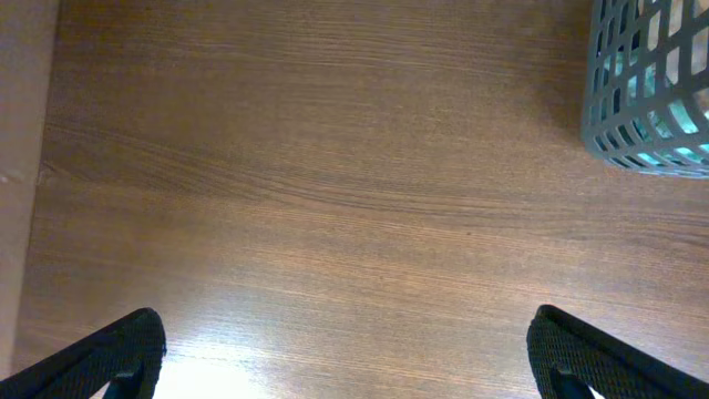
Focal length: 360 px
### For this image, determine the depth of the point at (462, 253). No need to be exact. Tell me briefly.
Depth: 40 cm.

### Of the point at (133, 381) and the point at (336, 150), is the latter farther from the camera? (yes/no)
Yes

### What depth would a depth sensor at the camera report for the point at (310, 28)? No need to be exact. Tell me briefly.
The depth is 43 cm.

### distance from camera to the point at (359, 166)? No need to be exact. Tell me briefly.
Maybe 42 cm.

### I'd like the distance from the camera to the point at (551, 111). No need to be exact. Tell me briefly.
Close to 39 cm.

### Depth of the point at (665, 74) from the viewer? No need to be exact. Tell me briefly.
Depth: 22 cm.

